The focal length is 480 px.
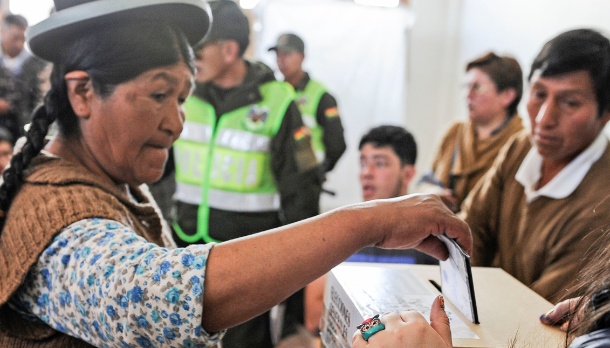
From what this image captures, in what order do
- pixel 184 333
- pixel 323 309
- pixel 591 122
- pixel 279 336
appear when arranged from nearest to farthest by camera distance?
pixel 184 333, pixel 323 309, pixel 591 122, pixel 279 336

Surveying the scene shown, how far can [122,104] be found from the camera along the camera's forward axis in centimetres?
85

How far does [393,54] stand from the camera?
158 inches

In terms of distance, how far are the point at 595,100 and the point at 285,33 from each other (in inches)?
97.5

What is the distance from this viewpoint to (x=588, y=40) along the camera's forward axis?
45.4 inches

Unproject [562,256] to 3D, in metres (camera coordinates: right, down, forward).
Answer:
(0.59, 0.19, 1.09)

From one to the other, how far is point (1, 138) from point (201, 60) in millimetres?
1007

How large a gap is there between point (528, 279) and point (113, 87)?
3.29 ft

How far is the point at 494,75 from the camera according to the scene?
2.47 metres

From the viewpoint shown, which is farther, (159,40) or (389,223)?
(159,40)

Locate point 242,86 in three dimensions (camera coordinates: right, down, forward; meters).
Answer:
(-0.26, -0.37, 2.01)

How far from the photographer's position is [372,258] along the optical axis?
66.5 inches

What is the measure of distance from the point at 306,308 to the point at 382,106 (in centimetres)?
262

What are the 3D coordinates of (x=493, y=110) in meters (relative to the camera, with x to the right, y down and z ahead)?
(0.96, -0.32, 2.42)

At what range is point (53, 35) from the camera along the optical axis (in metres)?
0.85

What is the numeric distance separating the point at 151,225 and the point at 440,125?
382cm

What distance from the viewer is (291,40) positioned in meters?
3.29

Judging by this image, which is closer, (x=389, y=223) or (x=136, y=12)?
(x=389, y=223)

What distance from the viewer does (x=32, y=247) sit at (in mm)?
709

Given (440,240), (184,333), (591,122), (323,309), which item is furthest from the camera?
(591,122)

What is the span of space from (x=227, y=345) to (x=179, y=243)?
59 centimetres

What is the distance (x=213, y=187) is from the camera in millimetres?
1939

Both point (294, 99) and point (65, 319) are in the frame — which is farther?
point (294, 99)
